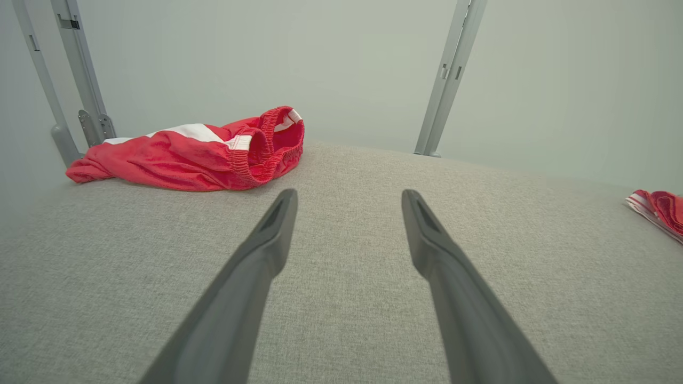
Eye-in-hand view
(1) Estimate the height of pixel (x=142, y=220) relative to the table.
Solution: It's 0 millimetres up.
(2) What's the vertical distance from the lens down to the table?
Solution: The camera is at 201 millimetres.
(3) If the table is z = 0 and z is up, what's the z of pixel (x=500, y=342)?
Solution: It's 148 millimetres up.
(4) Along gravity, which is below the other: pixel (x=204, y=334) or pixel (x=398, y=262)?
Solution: It's pixel (x=398, y=262).
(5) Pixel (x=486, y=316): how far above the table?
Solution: It's 148 millimetres up.
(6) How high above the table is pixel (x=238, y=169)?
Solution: Its height is 36 millimetres.
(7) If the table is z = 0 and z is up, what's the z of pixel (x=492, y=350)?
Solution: Its height is 148 millimetres.
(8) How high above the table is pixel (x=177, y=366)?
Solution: It's 140 millimetres up.
